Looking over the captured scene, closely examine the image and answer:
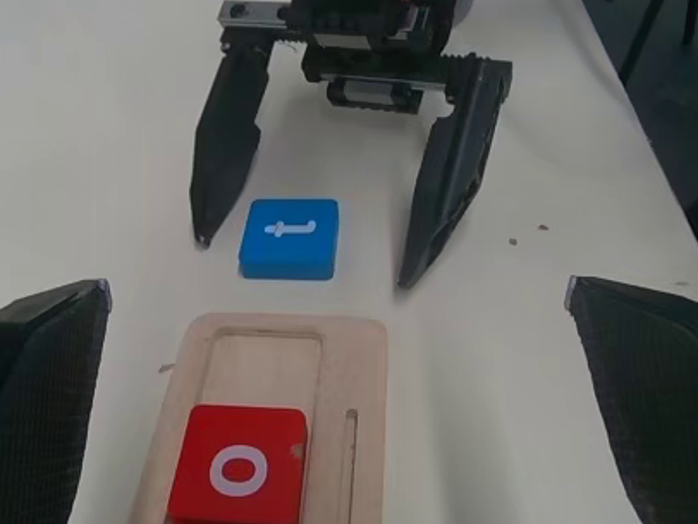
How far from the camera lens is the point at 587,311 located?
3.88 inches

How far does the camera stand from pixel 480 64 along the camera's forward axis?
0.731ft

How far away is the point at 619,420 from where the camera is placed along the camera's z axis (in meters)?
0.094

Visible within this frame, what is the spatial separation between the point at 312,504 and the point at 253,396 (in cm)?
3.8

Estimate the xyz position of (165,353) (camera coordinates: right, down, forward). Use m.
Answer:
(-0.056, 0.028, 0.205)

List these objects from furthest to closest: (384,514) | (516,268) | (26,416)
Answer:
(516,268) > (384,514) > (26,416)

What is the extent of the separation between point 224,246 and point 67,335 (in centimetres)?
15.6

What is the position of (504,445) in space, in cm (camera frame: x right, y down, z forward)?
(4.0, 4.8, 18.3)

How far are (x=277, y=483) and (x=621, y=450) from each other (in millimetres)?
86

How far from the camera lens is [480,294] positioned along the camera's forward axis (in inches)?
8.64

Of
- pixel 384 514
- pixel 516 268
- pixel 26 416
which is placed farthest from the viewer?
pixel 516 268

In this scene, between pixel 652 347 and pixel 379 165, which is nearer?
pixel 652 347

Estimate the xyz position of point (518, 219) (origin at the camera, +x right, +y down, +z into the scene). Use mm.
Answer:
(59, -15, 242)

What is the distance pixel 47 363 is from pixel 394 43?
168mm

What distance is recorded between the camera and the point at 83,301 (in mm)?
88

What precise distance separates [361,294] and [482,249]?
0.045 m

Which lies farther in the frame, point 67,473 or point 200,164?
point 200,164

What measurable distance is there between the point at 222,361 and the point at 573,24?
0.254 m

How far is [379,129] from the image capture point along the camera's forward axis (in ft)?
0.918

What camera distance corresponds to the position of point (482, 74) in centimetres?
22.2

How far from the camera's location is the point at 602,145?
27.2 cm

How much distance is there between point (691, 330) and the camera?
7.9 cm
